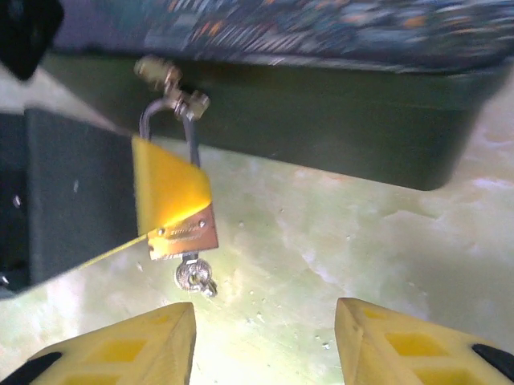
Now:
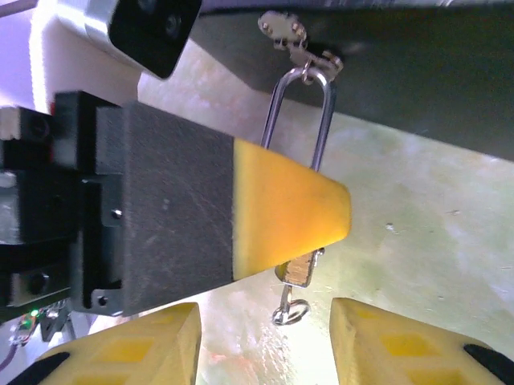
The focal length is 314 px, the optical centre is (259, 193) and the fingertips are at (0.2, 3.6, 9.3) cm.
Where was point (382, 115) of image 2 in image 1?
[235, 142]
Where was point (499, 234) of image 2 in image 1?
[305, 223]
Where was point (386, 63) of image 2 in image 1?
[243, 103]
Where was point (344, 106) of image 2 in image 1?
[205, 135]
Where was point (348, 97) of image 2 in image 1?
[209, 130]
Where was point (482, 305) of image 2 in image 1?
[297, 268]
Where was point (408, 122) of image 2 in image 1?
[254, 147]
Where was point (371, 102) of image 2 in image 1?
[227, 132]
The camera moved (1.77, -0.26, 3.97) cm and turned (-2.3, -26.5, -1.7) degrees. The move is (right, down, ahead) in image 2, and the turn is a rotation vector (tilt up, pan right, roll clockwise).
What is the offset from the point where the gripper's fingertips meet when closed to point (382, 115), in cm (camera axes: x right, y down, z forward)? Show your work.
Match in image 1: (235, 142)
Lens distortion: small, but the parallax is too slight for a reliable depth
Depth by eye ≈ 14.6 cm
Right of the camera = (x - centre x) * depth / focal length = (382 - 259) * 14.6 / 314 = 5.7 cm
Down from the camera = (y - centre y) * depth / focal length = (115 - 193) * 14.6 / 314 = -3.6 cm
Offset = (right, down, depth) - fingertips = (5.7, -3.6, 14.6) - (0.2, 3.6, 9.3) = (5.5, -7.2, 5.3) cm
Between the fingers? no
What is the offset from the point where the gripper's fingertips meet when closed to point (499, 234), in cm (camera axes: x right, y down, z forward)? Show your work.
Match in image 1: (305, 223)
Lens distortion: small, but the parallax is too slight for a reliable depth
Depth by eye ≈ 11.3 cm
Right of the camera ≈ 8.8 cm
Down from the camera ≈ 1.5 cm
Offset = (right, down, depth) - fingertips = (8.8, 1.5, 11.3) - (0.2, 3.6, 9.3) = (8.6, -2.1, 2.0) cm
Between the fingers? no
